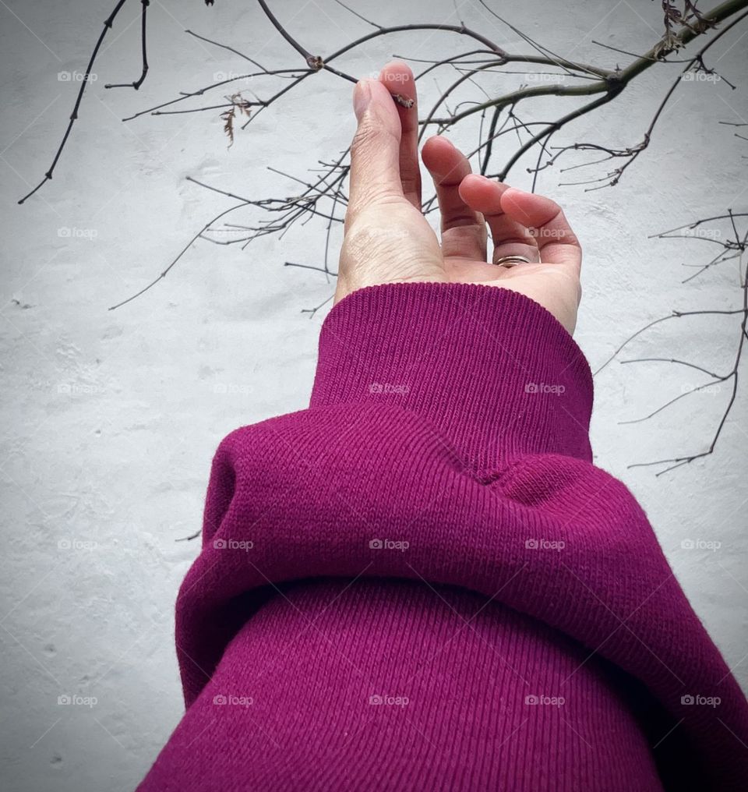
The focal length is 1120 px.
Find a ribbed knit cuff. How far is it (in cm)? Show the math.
Location: (461, 368)
Endpoints: (324, 326), (590, 406)
Span in pixels = √((590 − 324)² + (406 − 326)²) = 278 px
Real span ≈ 9.0 cm
Distance = focal length × real span ÷ span in pixels = 1120 × 9.0 ÷ 278 = 36.3 cm
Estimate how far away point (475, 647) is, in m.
0.296
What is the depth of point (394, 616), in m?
0.302
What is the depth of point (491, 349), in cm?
36.3
